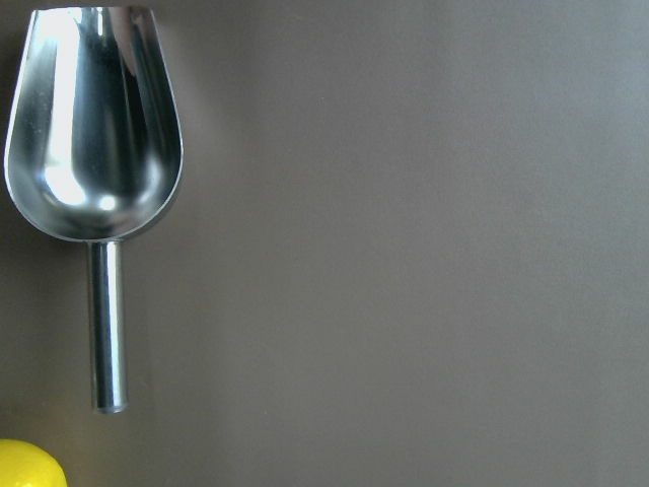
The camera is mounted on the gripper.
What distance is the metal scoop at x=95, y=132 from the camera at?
28.1 cm
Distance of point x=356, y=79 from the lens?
30.6 cm
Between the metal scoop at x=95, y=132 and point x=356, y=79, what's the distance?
16.5 cm
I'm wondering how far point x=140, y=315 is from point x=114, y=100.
13.7 cm
